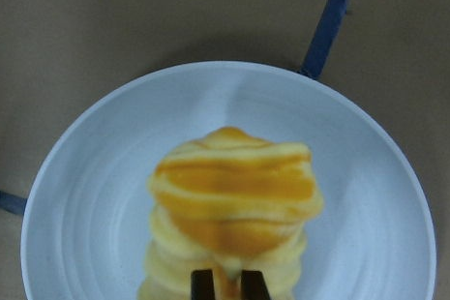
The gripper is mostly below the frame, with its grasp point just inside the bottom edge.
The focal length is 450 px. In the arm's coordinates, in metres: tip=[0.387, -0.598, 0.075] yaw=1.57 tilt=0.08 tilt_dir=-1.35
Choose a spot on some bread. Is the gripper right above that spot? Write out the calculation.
Bread: at (229, 195)
Spot straight below the gripper: (226, 298)
Gap right in the picture ≈ 0.002 m
Gap up in the picture ≈ 0.039 m
Picture right, in the arm's axes = (cos(yaw), sin(yaw)) = (cos(1.57), sin(1.57)) = (0.001, 1.000)
Picture up, in the arm's axes = (-sin(yaw), cos(yaw)) = (-1.000, 0.001)
Move = gap right * picture right + gap up * picture up = 0.002 * (0.001, 1.000) + 0.039 * (-1.000, 0.001) = (-0.039, 0.002) m
Target = tip + move = (0.387, -0.598) + (-0.039, 0.002) = (0.348, -0.596) m
Length of the move = sqrt((-0.039)^2 + 0.002^2) = 0.039 m
Lined up (within 0.02 m)? 0.039 >= 0.02, so no
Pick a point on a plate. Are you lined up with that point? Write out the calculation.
Plate: at (95, 224)
Spot straight below the gripper: (226, 298)
Gap right in the picture ≈ -0.070 m
Gap up in the picture ≈ 0.003 m
Picture right, in the arm's axes = (cos(yaw), sin(yaw)) = (cos(1.57), sin(1.57)) = (0.001, 1.000)
Picture up, in the arm's axes = (-sin(yaw), cos(yaw)) = (-1.000, 0.001)
Move = gap right * picture right + gap up * picture up = -0.070 * (0.001, 1.000) + 0.003 * (-1.000, 0.001) = (-0.003, -0.070) m
Target = tip + move = (0.387, -0.598) + (-0.003, -0.070) = (0.384, -0.668) m
Length of the move = sqrt((-0.003)^2 + (-0.070)^2) = 0.070 m
Lined up (within 0.02 m)? 0.070 >= 0.02, so no
